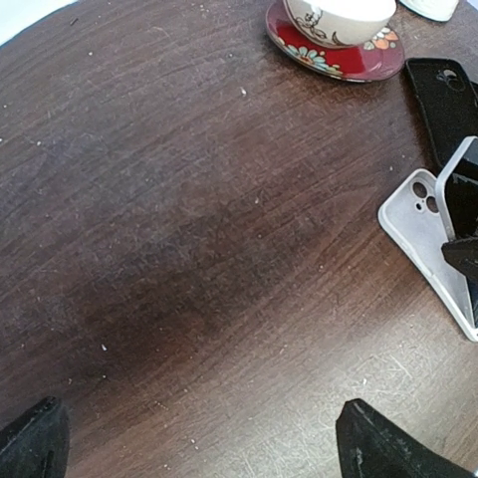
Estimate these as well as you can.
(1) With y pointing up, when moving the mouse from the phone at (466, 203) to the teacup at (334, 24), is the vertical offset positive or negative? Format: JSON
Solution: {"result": "positive"}
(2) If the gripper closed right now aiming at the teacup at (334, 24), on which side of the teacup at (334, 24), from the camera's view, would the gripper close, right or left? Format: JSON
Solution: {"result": "left"}
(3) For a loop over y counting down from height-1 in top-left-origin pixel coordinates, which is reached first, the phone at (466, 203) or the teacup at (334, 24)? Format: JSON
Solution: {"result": "the phone"}
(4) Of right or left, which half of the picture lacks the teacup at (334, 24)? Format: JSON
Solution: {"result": "left"}
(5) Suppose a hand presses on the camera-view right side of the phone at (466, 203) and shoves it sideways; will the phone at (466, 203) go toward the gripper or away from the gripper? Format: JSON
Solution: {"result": "toward the gripper"}
